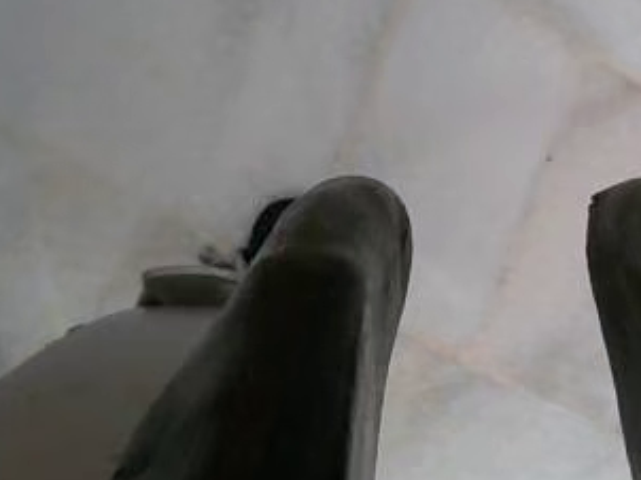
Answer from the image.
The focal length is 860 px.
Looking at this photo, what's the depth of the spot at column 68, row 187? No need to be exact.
Approximately 645 millimetres.
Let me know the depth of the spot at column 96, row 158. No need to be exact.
Roughly 642 millimetres.
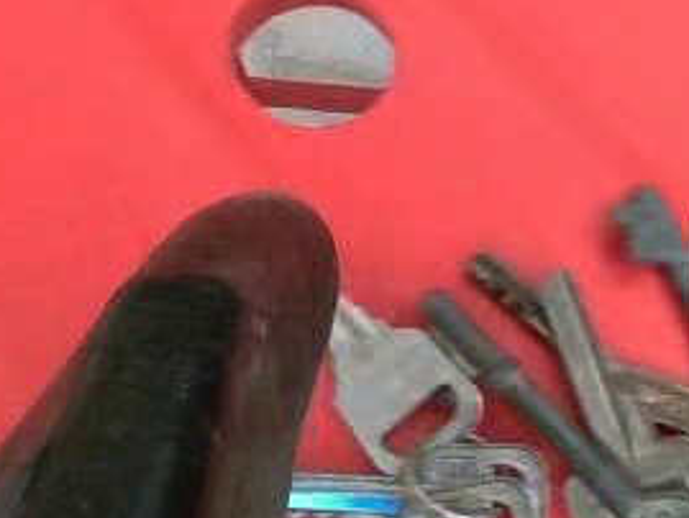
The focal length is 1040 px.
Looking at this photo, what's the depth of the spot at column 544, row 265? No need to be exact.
Approximately 170 millimetres.
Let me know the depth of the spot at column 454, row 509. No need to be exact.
Roughly 154 millimetres.
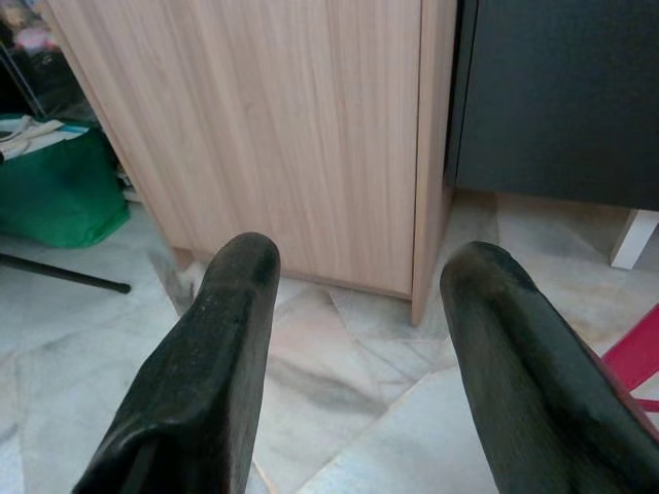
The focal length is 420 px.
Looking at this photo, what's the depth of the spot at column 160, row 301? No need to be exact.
Approximately 933 millimetres.
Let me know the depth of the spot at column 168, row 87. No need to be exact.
Roughly 630 millimetres.
